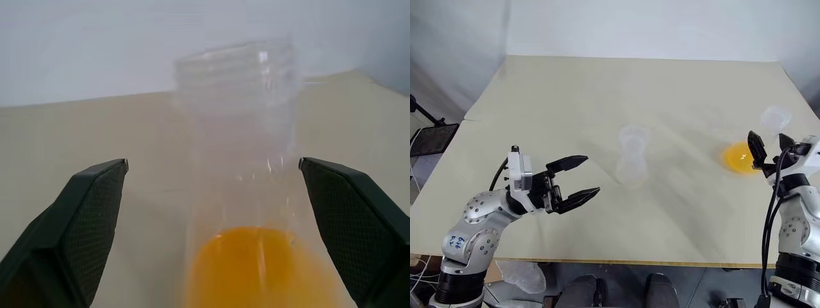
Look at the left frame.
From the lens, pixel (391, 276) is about 6cm away.
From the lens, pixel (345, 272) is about 7cm away.
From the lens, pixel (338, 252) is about 8cm away.
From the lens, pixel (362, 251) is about 7cm away.
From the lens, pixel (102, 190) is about 7cm away.
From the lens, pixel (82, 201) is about 6cm away.
